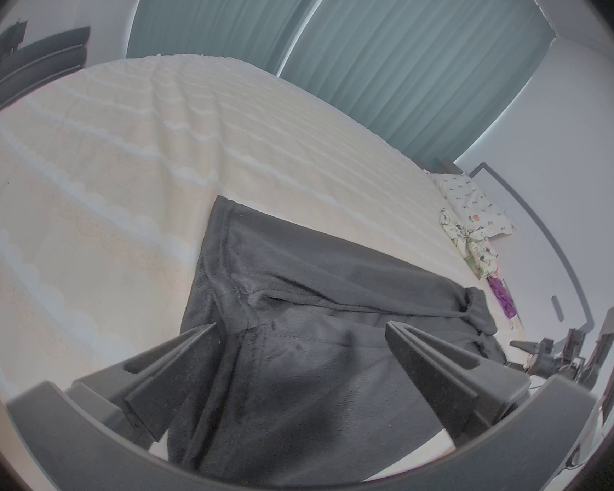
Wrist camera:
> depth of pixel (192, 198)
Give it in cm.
14.2
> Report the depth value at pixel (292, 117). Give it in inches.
16.1
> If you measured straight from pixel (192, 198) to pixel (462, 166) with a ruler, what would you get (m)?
2.145
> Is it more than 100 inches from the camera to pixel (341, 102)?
No
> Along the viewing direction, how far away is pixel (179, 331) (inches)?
3.5
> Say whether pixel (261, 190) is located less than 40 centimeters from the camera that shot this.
Yes
